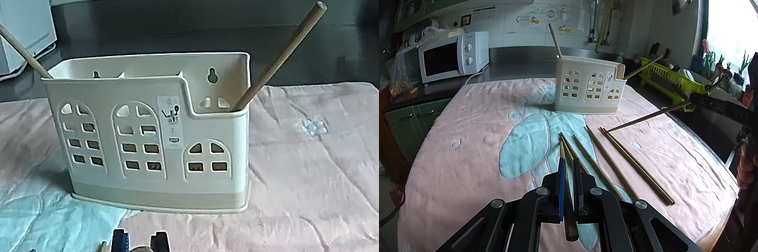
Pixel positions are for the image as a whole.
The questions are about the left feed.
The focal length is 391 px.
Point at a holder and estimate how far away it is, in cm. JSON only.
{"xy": [155, 125], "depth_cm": 34.5}
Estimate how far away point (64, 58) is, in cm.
103.3
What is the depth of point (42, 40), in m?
1.078
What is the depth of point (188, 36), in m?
1.035
